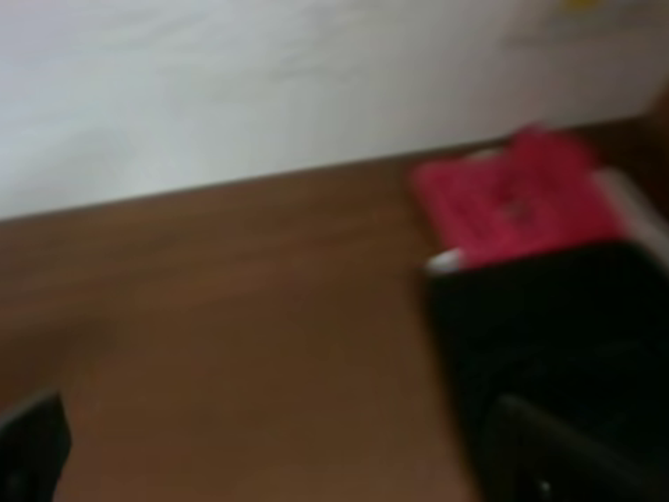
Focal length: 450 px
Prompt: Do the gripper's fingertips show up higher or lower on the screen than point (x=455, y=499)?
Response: higher

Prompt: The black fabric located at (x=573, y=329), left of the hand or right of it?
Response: right

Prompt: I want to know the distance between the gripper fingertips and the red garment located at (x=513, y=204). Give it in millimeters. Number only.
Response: 439

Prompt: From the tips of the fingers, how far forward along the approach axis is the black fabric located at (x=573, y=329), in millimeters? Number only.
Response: 249

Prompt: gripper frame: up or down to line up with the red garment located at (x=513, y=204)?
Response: down

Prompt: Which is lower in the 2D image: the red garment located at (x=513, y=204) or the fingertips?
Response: the fingertips

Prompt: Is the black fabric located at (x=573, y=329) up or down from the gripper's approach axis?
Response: down

